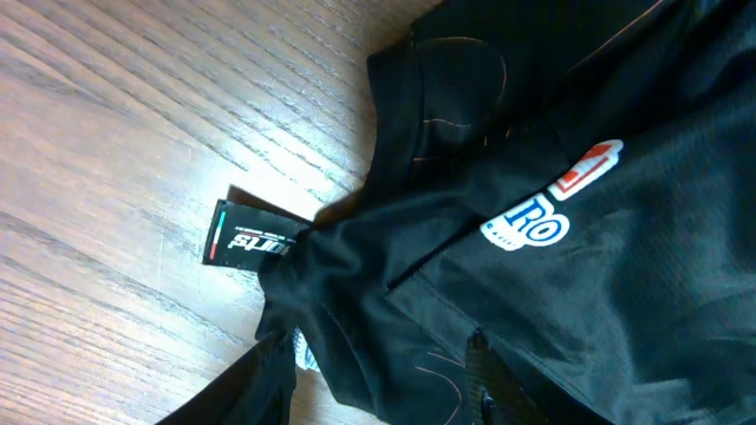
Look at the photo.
Query: Estimate how far the dark fabric near (612, 311) sits to the left or right of the gripper tips. Answer in centimetres.
Result: right 9.2 cm
Query: how far is the dark fabric near (612, 311) in front of gripper along the direction its pointing
Answer in centimetres.
Result: approximately 4.7 cm
